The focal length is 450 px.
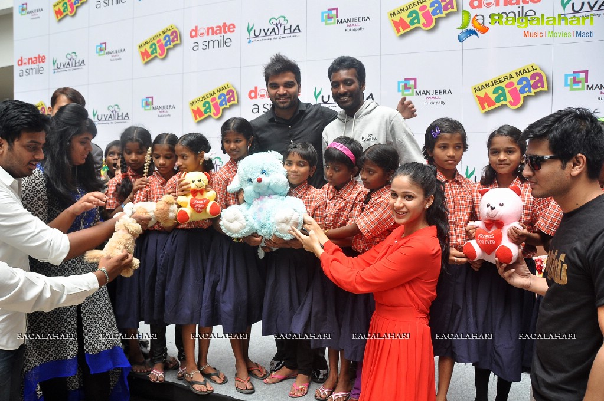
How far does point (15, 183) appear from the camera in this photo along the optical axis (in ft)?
6.39

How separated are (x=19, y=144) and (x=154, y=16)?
3.65 m

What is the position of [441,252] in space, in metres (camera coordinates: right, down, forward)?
(0.63, 0.23, 2.05)

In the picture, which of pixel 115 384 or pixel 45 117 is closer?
pixel 45 117

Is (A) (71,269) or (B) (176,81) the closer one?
(A) (71,269)

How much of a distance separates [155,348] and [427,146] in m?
2.16

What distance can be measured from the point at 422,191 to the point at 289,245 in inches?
33.0

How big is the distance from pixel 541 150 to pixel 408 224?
0.69 meters

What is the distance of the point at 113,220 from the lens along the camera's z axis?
92.3 inches

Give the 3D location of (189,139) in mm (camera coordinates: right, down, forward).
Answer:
(-689, -373, 2766)

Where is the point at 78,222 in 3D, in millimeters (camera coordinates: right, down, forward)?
(-1209, 117, 2453)

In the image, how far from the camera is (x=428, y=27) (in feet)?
12.6

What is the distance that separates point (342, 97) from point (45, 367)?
7.62ft

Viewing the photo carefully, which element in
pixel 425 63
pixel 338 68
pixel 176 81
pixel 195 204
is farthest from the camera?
pixel 176 81

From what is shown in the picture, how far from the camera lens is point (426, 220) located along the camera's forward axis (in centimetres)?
208

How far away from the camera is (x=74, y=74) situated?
18.7 feet

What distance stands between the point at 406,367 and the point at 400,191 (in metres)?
0.76

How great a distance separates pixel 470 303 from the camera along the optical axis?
2320mm

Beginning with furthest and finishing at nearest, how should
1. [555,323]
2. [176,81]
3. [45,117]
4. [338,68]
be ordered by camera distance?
[176,81] > [338,68] > [45,117] > [555,323]

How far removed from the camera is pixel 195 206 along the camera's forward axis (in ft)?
8.32

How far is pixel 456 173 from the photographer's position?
2.46m

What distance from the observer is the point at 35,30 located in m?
5.98

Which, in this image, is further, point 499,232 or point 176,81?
point 176,81
